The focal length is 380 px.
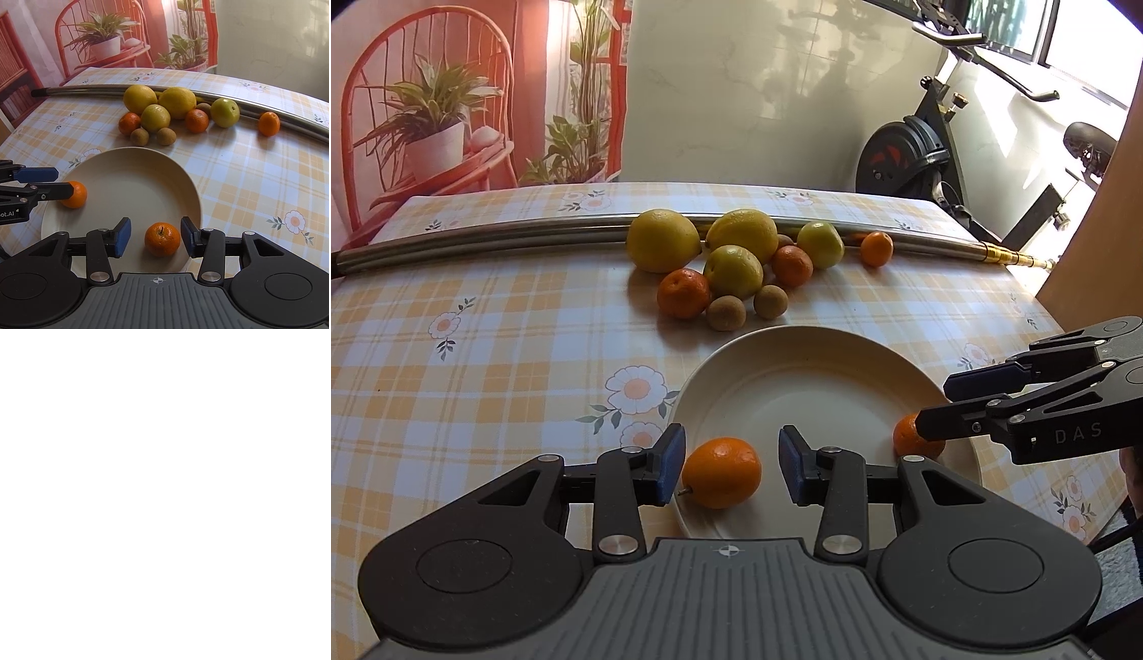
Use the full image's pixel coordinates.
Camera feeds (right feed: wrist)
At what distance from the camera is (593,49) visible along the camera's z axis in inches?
28.91

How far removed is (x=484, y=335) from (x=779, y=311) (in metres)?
0.231

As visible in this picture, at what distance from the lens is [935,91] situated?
2.956ft

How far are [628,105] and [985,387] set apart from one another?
1.356 meters

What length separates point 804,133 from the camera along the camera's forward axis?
1.347 meters

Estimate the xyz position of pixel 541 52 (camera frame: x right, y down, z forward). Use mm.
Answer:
(-421, -650, 580)

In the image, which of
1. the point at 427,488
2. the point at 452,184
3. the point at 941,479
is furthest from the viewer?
the point at 452,184

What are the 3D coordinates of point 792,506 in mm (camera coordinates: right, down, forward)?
(35, 90, 193)

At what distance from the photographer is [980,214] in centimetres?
107.2

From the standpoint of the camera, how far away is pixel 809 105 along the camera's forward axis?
1.259 m

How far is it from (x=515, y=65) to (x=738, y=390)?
0.816 m

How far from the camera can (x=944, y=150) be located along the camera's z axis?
93.8cm

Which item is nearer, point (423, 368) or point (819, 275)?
point (423, 368)

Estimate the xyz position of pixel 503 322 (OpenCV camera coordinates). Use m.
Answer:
(-0.175, -0.016, 0.257)

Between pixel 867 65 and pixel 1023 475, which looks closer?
pixel 1023 475

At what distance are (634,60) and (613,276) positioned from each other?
115.0 centimetres

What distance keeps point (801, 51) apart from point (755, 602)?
1.555 meters

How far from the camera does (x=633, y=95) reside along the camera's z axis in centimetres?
108.7

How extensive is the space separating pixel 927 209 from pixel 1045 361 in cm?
50.9

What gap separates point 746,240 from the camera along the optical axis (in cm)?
31.1

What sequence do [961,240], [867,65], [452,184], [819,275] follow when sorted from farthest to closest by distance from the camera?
[867,65] → [452,184] → [961,240] → [819,275]

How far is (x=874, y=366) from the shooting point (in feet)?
0.855
